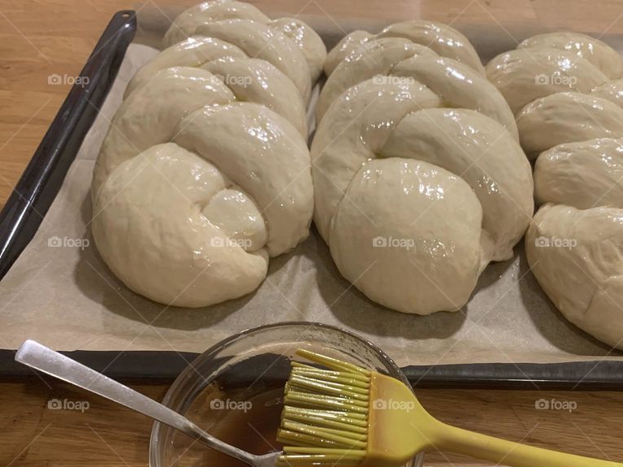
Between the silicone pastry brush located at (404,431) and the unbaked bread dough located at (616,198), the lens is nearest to the silicone pastry brush.
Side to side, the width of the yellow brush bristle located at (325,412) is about 0.048 m.
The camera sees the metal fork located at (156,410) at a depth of 0.327 m.
